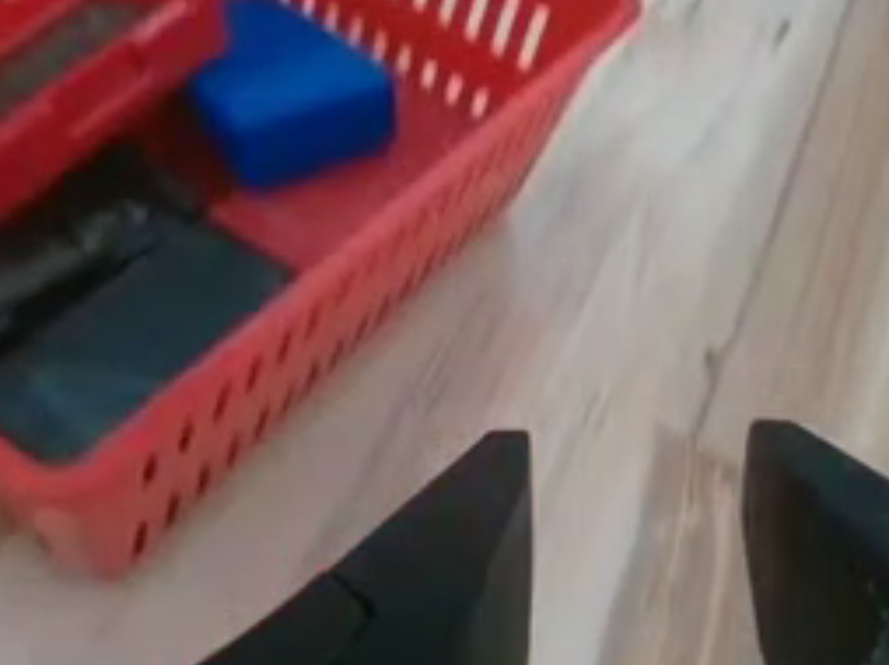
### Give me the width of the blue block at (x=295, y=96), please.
3.8 cm

